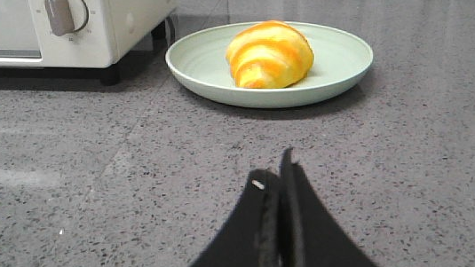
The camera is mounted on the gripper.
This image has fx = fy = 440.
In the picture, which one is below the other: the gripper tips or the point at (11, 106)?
The gripper tips
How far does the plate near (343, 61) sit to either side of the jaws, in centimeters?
Right: 7 centimeters
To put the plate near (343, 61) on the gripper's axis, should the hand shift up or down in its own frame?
Down
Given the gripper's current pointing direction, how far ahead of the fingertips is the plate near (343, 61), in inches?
Approximately 13 inches
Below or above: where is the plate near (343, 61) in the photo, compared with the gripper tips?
Above
